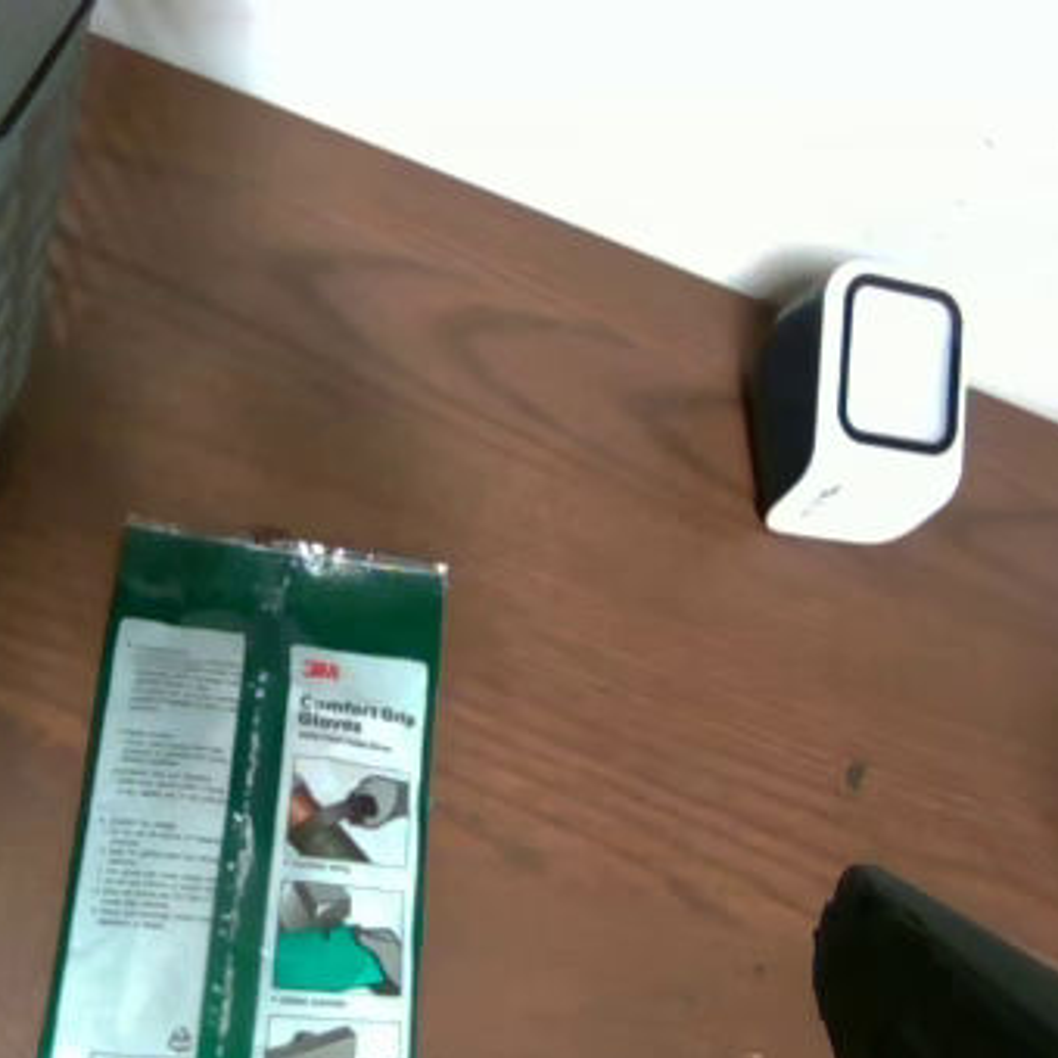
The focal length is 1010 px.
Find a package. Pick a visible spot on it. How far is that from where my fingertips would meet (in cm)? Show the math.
Where the fingertips would meet: pixel (379, 919), depth ~ 9.5 cm
Package: pixel (231, 1000), depth ~ 37.8 cm
Forward = object depth - fingertip depth = 37.8 - 9.5 = 28.3 cm
Right of the fingertips ~ -5.8 cm
Down from the fingertips ~ 13.1 cm
Distance = sqrt(forward**2 + right**2 + down**2) = sqrt(28.3**2 + (-5.8)**2 + 13.1**2) = 31.7 cm
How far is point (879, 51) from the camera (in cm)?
44.2
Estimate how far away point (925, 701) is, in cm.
52.5
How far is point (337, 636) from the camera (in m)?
0.442
